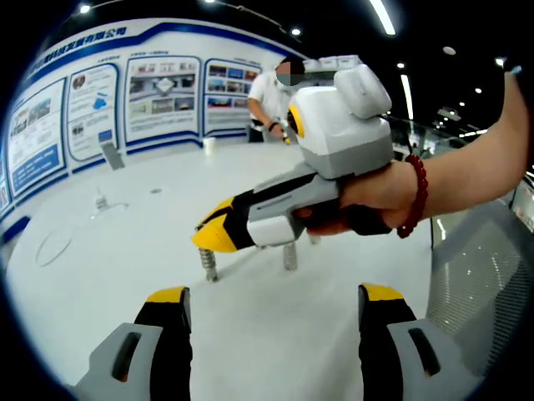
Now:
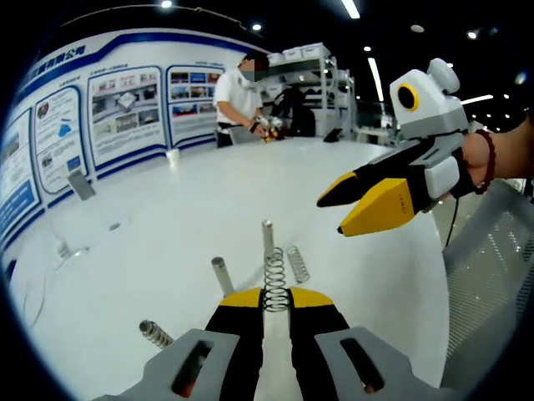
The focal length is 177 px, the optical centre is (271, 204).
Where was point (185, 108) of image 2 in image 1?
[220, 100]
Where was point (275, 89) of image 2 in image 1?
hidden
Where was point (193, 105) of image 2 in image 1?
[229, 99]
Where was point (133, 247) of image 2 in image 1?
[175, 207]
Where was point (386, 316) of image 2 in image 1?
[375, 277]
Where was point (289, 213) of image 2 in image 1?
hidden
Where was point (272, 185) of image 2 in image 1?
hidden
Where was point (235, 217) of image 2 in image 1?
hidden
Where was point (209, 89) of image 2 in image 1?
[245, 86]
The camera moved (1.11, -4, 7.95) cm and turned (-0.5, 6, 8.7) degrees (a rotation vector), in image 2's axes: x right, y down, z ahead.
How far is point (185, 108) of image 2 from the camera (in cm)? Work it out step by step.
In image 1: (220, 100)
Lens distortion: too large to triangulate
Depth by eye ≈ 186.3 cm
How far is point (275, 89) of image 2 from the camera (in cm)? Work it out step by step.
In image 1: hidden, so can't triangulate
Depth by eye ≈ 229.1 cm
